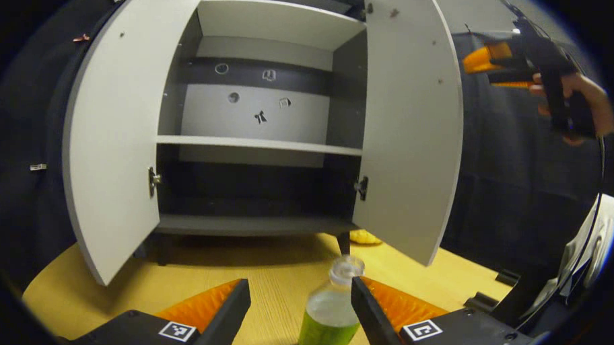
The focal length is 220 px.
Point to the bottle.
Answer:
(328,319)

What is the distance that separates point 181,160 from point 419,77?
0.683 m

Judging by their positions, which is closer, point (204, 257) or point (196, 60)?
point (204, 257)

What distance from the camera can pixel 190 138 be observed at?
36.9cm

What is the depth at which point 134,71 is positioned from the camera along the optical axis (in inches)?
8.03

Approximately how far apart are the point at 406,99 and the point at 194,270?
2.063ft

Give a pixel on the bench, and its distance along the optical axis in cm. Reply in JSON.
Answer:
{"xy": [274, 285], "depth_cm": 41.1}

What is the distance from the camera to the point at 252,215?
52.1 cm

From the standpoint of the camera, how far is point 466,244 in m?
0.906

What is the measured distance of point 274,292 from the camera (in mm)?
387

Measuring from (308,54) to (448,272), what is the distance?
3.112 ft

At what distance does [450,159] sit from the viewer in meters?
0.275

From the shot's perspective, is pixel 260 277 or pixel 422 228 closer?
pixel 422 228

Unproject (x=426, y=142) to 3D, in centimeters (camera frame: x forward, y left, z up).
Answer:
(32.4, -20.3, 5.9)

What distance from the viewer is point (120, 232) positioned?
0.667 ft

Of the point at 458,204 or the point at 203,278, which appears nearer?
the point at 203,278

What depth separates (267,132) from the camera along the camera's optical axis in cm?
70.2

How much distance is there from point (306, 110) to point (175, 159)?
47.3cm

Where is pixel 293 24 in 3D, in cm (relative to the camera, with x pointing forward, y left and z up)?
(52.8, 3.8, 53.4)
